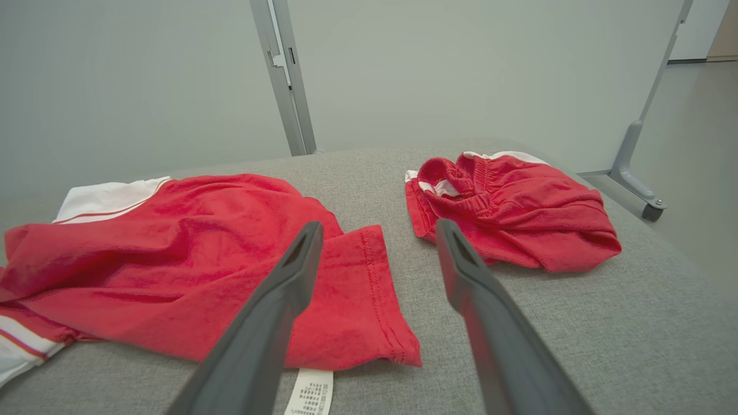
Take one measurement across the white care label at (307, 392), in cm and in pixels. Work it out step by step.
Real span ≈ 2.5 cm
Edge pixels: (292, 391), (331, 395)
Apparent span = √((331 − 292)² + (395 − 391)²) = 39 px
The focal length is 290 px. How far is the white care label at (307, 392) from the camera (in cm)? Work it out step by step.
Depth = focal length × real span / apparent span = 290 × 2.5 / 39 = 18.6 cm
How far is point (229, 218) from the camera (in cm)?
25.2
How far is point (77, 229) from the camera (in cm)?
23.2
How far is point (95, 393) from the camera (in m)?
0.180
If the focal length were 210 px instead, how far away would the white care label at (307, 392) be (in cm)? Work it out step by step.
Depth = focal length × real span / apparent span = 210 × 2.5 / 39 = 13.5 cm
